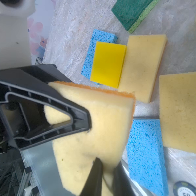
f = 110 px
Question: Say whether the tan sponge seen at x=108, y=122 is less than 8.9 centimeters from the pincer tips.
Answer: yes

